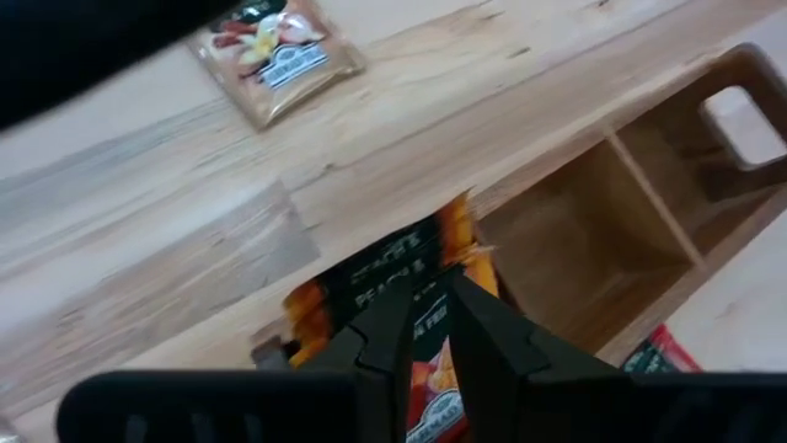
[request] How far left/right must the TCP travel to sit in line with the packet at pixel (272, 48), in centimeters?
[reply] 6.9 left
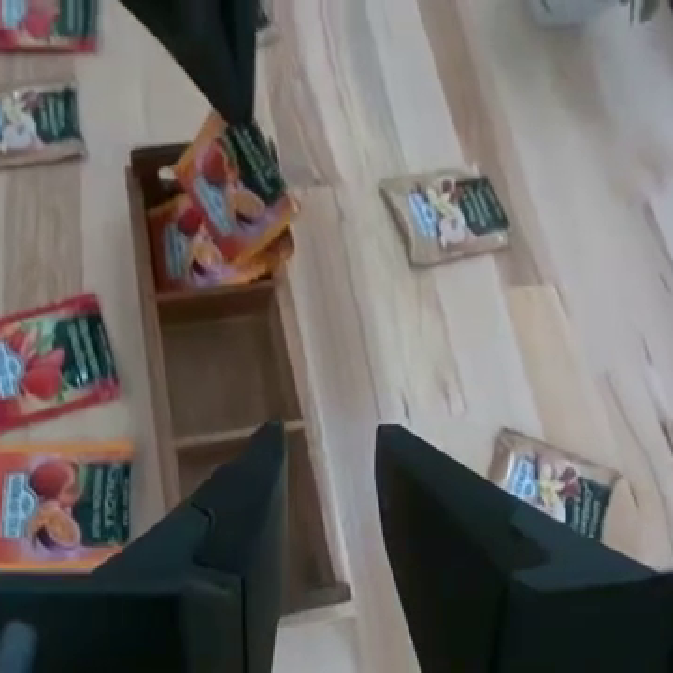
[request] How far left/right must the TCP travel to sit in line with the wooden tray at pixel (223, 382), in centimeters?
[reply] 3.9 left
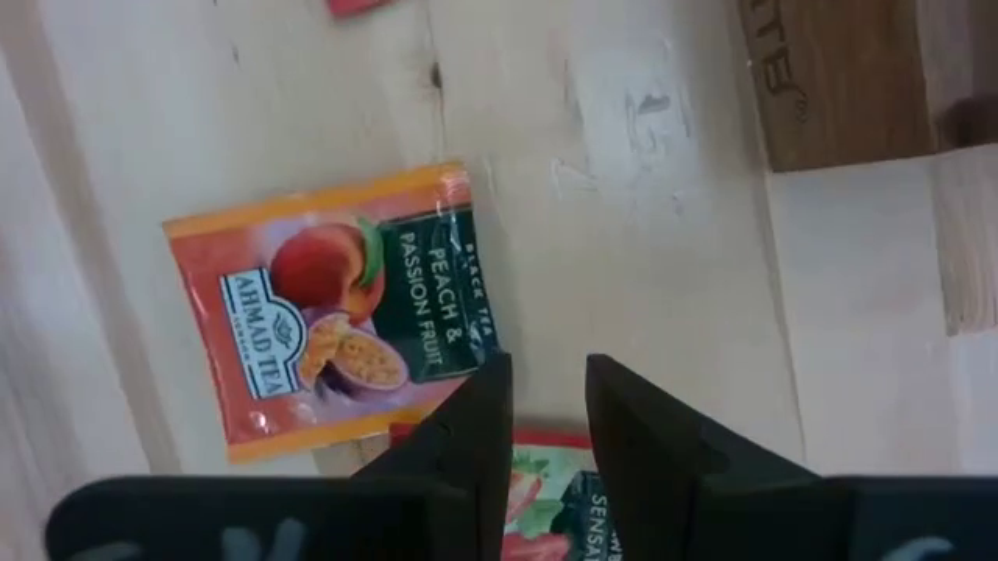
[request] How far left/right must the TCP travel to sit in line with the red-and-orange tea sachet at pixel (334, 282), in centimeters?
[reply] 5.3 left
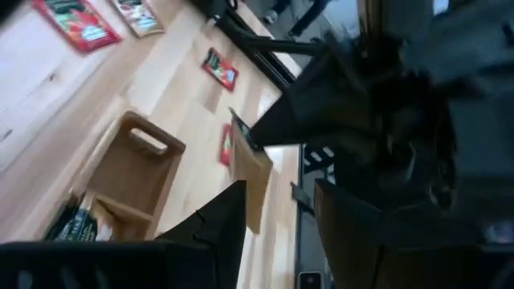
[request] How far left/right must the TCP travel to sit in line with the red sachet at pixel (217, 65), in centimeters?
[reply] 8.9 left
